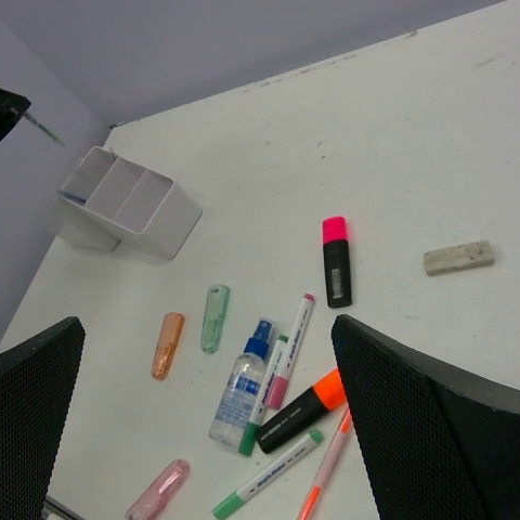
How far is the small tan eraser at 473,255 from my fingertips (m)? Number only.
0.318
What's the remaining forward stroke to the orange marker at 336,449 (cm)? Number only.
2.8
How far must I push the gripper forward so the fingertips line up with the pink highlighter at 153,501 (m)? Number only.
0.009
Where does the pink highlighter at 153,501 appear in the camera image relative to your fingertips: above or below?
Below.
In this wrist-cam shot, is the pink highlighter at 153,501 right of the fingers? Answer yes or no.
No.
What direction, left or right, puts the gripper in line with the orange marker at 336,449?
right
